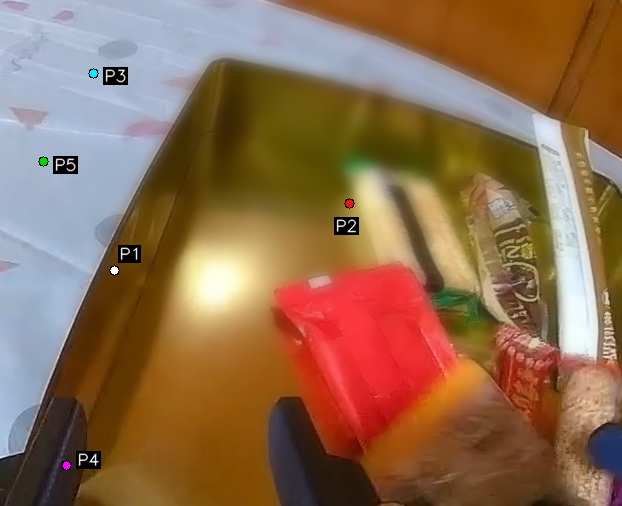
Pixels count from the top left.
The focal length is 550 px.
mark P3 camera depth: 359 mm.
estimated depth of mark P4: 88 mm.
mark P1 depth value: 185 mm.
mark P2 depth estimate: 314 mm.
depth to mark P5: 280 mm.
